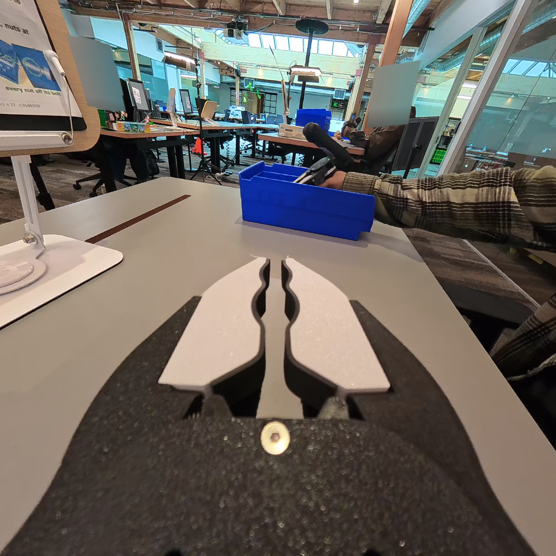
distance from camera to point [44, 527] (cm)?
around 4.1 centimeters
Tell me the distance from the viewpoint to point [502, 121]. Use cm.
around 277.8 centimeters
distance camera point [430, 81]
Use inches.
around 192.7 inches
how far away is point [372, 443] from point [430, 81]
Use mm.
around 7129 millimeters
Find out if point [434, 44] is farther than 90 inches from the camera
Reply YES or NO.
YES
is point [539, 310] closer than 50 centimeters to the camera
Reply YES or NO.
YES
